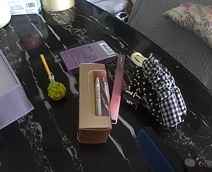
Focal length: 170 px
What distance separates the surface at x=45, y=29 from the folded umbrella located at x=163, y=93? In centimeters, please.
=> 30.6 cm
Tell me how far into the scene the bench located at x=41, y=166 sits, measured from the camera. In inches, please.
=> 7.1 in
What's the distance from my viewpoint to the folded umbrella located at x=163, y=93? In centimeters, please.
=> 20.5 cm
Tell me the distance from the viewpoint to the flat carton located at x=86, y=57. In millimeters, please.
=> 286 mm
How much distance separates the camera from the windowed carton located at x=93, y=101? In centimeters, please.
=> 19.9 cm
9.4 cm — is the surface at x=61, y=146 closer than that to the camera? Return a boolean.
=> false
